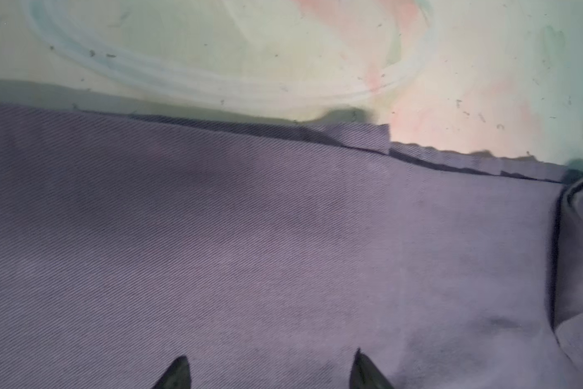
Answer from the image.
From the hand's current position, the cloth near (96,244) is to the left.
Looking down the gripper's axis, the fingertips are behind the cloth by 6 centimetres.
